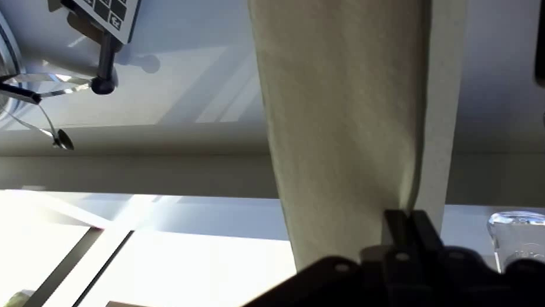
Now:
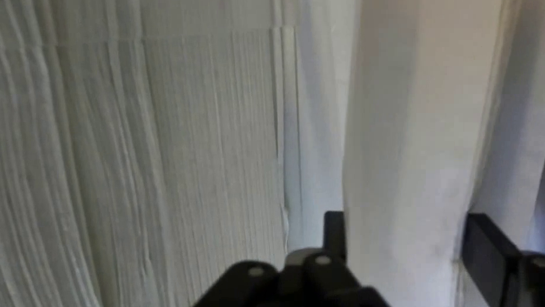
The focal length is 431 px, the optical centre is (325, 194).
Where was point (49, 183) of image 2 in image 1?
out of view
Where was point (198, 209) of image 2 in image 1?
out of view
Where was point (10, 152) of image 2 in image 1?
out of view
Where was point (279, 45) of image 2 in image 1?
out of view
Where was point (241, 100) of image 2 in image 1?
out of view
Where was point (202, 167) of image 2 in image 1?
out of view
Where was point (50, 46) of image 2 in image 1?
out of view
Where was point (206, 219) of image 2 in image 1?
out of view
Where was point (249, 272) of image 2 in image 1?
on the gripper
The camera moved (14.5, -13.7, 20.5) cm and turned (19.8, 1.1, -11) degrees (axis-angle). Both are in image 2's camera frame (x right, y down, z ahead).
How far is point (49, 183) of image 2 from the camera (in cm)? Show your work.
Same point in image 1: out of view, so can't triangulate
Depth by eye ~ 12.0 cm
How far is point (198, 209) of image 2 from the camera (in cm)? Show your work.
Same point in image 1: out of view, so can't triangulate
Depth by eye ~ 18.9 cm
